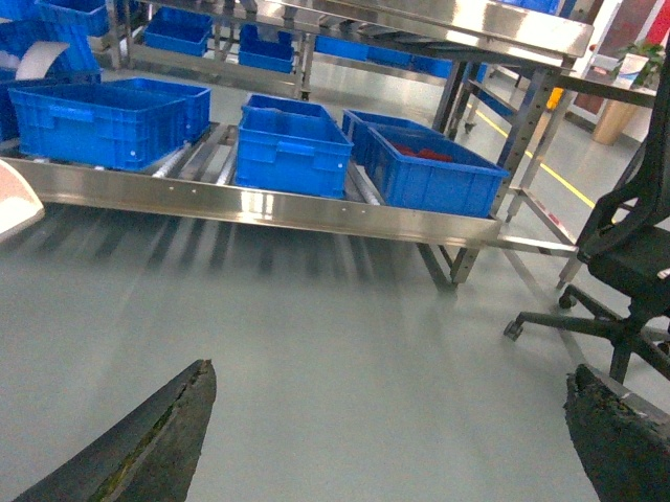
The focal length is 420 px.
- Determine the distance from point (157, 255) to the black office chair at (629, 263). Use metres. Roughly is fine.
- The distance is about 1.5 metres.
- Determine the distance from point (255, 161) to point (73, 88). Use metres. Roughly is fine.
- The distance is about 0.7 metres.
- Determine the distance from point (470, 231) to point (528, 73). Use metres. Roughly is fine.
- The distance is about 0.5 metres.
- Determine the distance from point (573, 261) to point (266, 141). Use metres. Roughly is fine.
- The distance is about 1.3 metres.
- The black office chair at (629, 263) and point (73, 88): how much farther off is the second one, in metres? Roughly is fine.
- by 0.2 metres
